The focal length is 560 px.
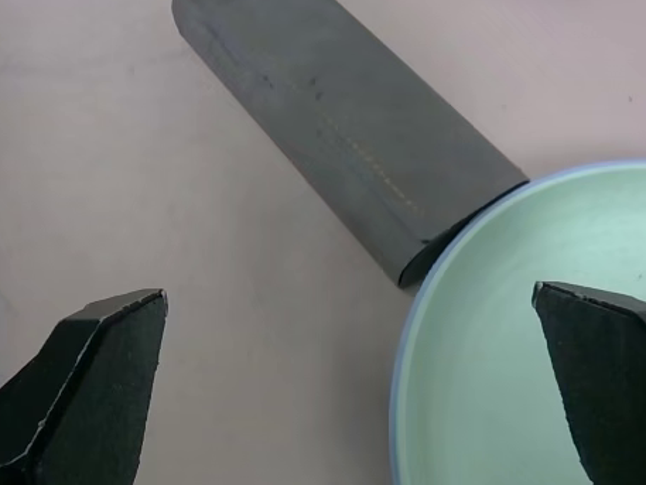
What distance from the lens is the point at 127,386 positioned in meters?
0.08

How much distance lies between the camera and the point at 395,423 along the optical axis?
0.12 m

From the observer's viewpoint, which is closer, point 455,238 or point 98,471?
point 98,471

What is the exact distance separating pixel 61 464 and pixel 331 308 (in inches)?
4.52

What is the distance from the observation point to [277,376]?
0.518 ft

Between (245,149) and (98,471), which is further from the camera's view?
(245,149)

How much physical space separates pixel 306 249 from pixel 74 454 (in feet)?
0.40

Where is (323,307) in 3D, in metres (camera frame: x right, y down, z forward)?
(0.000, 0.020, 0.170)

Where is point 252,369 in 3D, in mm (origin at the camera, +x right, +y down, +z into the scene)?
(-20, 37, 159)

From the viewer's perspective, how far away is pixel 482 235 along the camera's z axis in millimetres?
159

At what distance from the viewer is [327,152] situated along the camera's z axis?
0.17 metres

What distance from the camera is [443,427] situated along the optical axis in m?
0.14

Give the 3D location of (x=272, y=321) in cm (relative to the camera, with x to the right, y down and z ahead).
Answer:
(-1.5, 2.4, 16.7)

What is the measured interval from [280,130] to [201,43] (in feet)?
0.17

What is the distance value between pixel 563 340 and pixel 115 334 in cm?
7.0

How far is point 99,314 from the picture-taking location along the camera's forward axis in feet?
0.25

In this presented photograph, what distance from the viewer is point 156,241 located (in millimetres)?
176

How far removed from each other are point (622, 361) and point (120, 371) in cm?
6.9

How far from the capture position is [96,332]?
0.232 ft
